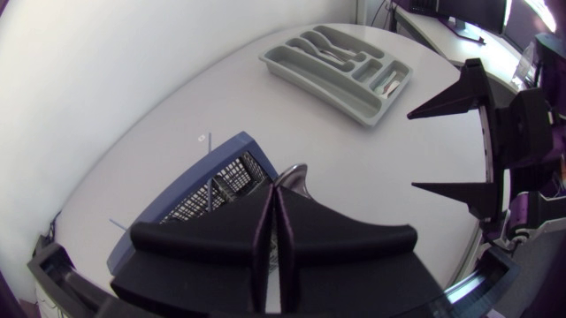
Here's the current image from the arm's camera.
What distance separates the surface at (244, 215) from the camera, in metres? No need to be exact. 0.06 metres from the camera.
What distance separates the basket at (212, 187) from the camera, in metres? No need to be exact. 0.29 metres from the camera.
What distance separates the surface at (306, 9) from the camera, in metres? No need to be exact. 0.78 metres from the camera.
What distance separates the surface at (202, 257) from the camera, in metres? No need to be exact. 0.04 metres from the camera.
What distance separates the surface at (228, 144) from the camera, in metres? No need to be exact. 0.17 metres from the camera.
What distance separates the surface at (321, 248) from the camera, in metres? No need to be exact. 0.04 metres from the camera.
